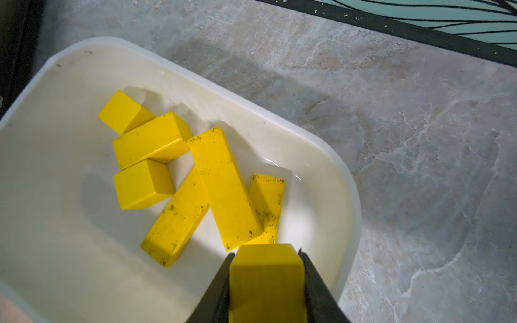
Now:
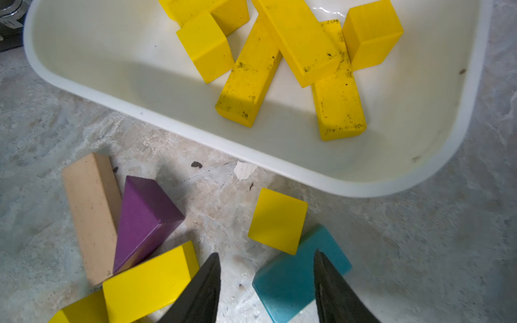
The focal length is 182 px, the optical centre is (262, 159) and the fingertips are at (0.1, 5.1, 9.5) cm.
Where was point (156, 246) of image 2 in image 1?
out of view
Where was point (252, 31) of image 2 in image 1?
[190, 173]
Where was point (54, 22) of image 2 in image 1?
out of view
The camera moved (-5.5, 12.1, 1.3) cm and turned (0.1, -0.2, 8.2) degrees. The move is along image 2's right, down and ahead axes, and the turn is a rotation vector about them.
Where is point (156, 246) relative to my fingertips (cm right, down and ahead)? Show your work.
Same point in image 1: out of view, so can't triangulate
Depth by eye ≈ 13.5 cm
Right of the camera ≈ -7.9 cm
Down from the camera ≈ 6.1 cm
Offset = (right, down, depth) - fingertips = (-7.9, 6.1, 13.5) - (0.1, 5.1, 9.5) = (-8.0, 1.0, 4.0) cm
Between the fingers? no
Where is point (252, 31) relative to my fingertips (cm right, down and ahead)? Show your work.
Same point in image 1: (190, 173)
Lens distortion: small
With the camera's turn undone = (190, 173) rotated by (-0.1, 0.2, -8.2) degrees = (193, 183)
Disparity in y = 183 - 31 = 152 px
Pixels from centre = 183 - 159 = 24 px
Depth = (focal length · move down - pixels from centre · move ahead) / disparity = (182 · 12.1 - 24 · 1.3) / 152 = (2202.2 - 31.2) / 152 = 2171 / 152 = 14.3 cm
Right of the camera ≈ -0.8 cm
Down from the camera ≈ -9.4 cm
Offset = (right, down, depth) - fingertips = (-0.8, -9.4, 14.3) - (0.1, 5.1, 9.5) = (-0.9, -14.5, 4.8) cm
Between the fingers? no
